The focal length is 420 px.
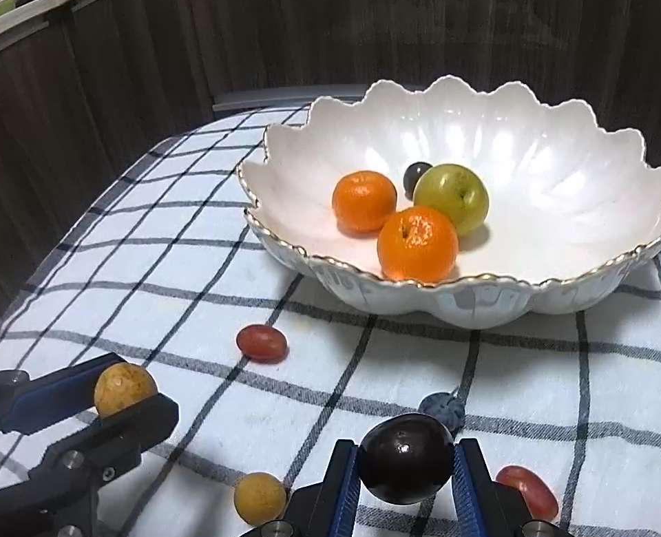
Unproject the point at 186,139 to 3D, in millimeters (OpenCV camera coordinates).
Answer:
(-186, -166, 501)

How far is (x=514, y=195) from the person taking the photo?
1.006 feet

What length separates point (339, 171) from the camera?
340 millimetres

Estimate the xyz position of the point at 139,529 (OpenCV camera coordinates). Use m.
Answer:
(-0.097, 0.116, 0.159)

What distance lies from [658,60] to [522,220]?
1.804 ft

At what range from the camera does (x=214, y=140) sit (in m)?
0.481

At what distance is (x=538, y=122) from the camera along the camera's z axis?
0.322 metres

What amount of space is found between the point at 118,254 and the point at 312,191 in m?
0.175

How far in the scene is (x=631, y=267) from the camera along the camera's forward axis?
15.3 centimetres

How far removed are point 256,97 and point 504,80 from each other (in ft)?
1.530

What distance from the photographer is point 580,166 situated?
288 millimetres

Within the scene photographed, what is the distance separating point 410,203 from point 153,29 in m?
0.768

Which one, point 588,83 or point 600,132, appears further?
point 588,83

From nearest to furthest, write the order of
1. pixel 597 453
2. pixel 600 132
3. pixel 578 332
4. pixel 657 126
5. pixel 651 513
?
pixel 651 513
pixel 597 453
pixel 578 332
pixel 600 132
pixel 657 126

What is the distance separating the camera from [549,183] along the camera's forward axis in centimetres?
30.5

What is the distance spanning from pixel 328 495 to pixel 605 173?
0.983ft

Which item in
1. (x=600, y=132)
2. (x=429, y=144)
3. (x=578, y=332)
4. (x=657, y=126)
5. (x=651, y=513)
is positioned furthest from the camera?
(x=657, y=126)

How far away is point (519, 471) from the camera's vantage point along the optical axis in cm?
14.2

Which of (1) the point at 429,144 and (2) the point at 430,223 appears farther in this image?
(1) the point at 429,144

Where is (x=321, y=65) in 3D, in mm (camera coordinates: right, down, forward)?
(-30, -375, 723)

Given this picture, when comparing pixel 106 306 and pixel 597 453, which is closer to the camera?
pixel 597 453

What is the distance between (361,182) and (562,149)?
175 millimetres

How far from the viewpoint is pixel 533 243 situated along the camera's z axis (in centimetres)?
26.0
